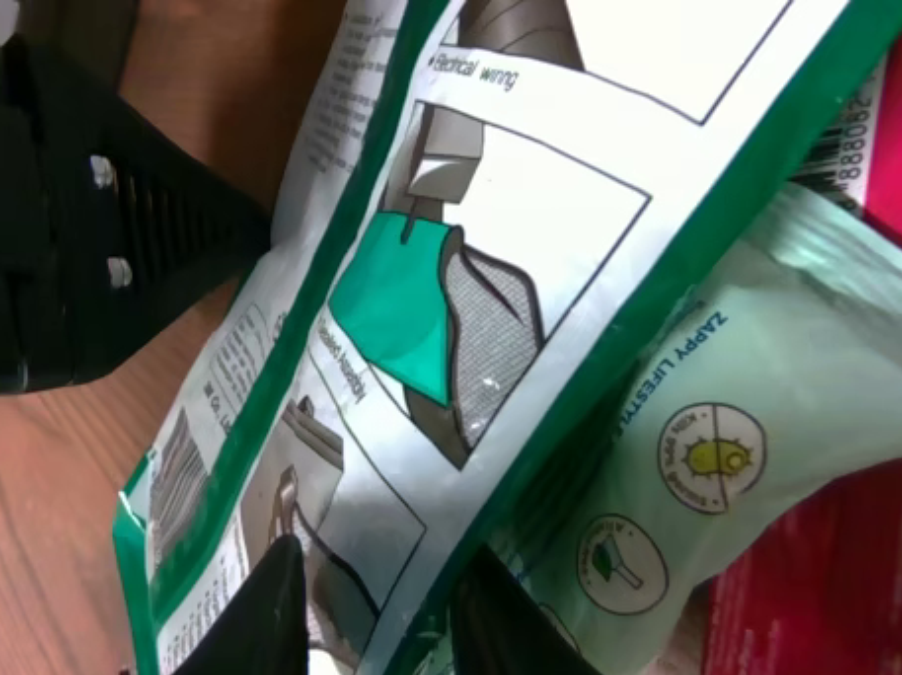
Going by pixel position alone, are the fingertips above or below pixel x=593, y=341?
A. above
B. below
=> B
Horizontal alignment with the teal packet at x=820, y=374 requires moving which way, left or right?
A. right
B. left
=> A
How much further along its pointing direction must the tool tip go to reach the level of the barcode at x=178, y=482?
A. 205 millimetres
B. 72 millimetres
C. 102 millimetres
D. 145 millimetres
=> B
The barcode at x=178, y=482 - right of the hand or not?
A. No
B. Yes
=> A
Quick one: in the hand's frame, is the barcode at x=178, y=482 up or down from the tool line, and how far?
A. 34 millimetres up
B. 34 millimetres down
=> B
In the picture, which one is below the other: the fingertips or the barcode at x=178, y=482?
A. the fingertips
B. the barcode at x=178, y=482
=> A
